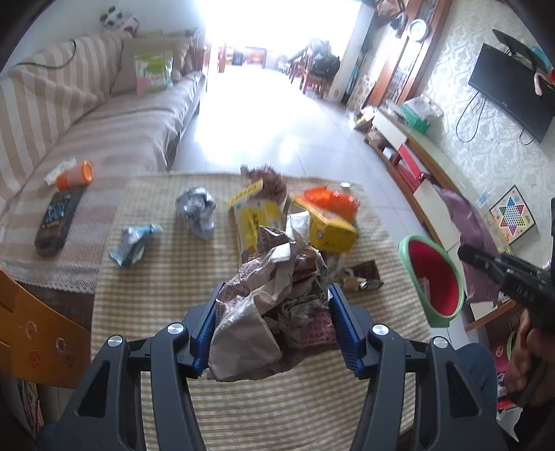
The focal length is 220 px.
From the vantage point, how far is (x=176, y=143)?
747mm

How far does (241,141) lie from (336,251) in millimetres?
1293

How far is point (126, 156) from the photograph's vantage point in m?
0.490

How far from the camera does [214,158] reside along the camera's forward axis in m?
1.192

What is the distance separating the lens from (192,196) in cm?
30.7

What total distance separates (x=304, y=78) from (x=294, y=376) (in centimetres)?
319.4

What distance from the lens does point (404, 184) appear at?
1.388 meters

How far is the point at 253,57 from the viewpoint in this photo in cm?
331.4

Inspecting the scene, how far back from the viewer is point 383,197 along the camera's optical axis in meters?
1.330

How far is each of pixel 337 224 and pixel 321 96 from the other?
3.005 meters

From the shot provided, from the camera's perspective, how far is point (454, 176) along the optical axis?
1030mm

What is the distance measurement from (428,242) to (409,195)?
103.9 cm

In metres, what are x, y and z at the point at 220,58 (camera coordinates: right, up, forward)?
(-0.894, 2.653, 2.559)

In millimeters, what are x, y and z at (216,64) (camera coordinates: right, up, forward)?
(-885, 2350, 2406)

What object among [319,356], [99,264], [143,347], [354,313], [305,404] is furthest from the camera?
[99,264]

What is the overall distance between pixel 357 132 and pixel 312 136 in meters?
0.675

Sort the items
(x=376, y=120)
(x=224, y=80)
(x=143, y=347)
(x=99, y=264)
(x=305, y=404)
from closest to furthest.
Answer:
(x=143, y=347) < (x=305, y=404) < (x=99, y=264) < (x=376, y=120) < (x=224, y=80)

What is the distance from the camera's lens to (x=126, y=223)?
0.299 metres

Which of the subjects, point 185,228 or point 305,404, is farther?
point 185,228

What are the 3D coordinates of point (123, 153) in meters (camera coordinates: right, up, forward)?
(-0.457, 0.219, 0.496)

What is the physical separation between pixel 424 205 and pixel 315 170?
2.554 feet

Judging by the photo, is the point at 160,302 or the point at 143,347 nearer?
the point at 143,347

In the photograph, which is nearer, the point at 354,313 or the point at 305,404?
the point at 354,313
